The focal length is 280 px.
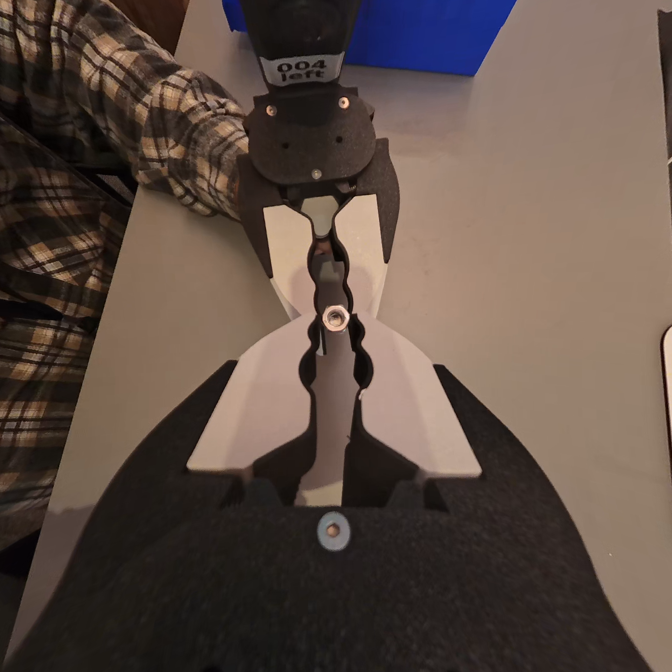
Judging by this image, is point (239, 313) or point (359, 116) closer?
point (359, 116)

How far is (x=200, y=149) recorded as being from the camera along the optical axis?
23.5 cm

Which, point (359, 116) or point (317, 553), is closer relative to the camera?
point (317, 553)

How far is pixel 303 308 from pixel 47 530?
0.322m

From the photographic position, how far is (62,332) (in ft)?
0.986

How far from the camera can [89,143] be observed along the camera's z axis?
1.038 ft

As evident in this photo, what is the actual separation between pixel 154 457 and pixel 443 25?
432 millimetres

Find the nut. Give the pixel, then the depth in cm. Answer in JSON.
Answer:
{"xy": [335, 319], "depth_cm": 14.9}

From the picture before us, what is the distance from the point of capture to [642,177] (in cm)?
30.8

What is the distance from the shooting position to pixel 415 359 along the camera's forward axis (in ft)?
0.318

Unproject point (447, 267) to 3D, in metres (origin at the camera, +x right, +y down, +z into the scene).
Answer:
(0.116, -0.072, 0.295)

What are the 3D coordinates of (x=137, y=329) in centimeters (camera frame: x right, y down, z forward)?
(-20.1, -0.6, 28.7)

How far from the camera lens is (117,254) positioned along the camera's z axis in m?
0.371

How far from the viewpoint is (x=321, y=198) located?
0.184m

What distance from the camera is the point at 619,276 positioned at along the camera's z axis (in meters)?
0.290

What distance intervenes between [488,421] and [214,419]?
7.2cm

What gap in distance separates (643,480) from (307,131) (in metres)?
0.398
